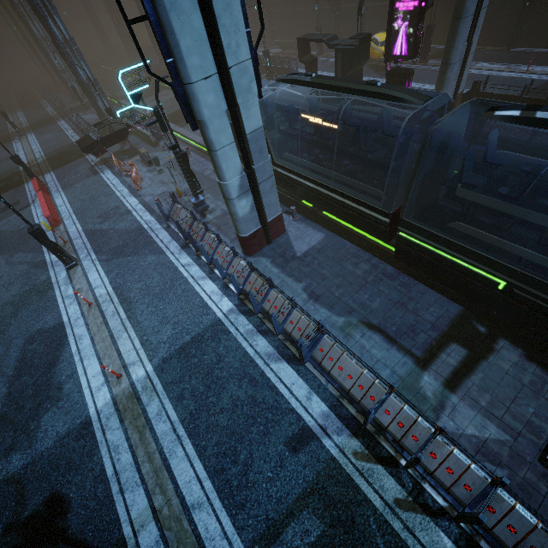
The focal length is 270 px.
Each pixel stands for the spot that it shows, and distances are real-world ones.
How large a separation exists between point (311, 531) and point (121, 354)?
8.07 metres

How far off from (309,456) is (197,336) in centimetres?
529

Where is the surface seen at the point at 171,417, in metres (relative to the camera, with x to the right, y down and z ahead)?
(-3.10, 4.34, 8.30)

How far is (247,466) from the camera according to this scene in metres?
7.16

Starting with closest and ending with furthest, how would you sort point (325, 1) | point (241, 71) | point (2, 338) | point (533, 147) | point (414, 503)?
point (414, 503) → point (241, 71) → point (2, 338) → point (533, 147) → point (325, 1)

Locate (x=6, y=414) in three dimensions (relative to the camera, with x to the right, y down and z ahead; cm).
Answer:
(-913, 481, 935)

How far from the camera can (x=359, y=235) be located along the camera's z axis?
42.5 feet

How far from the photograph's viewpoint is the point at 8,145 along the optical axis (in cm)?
2962

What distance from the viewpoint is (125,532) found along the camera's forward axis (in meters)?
6.75

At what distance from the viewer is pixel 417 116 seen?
1739 cm

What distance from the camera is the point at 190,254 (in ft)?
42.3

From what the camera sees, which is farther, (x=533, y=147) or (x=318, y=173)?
(x=533, y=147)

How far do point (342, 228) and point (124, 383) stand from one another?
1122 centimetres

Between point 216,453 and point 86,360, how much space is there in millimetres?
6283

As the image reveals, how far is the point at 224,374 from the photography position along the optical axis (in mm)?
8859

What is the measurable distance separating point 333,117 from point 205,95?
571 cm

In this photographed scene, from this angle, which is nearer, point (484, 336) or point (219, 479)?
point (219, 479)

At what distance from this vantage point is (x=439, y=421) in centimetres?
702

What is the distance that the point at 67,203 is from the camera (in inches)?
729

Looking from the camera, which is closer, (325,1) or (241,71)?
(241,71)

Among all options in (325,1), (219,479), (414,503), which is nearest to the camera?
(414,503)

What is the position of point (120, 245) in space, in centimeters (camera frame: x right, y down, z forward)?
(-807, -151, 1438)

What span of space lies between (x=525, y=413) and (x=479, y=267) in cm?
378
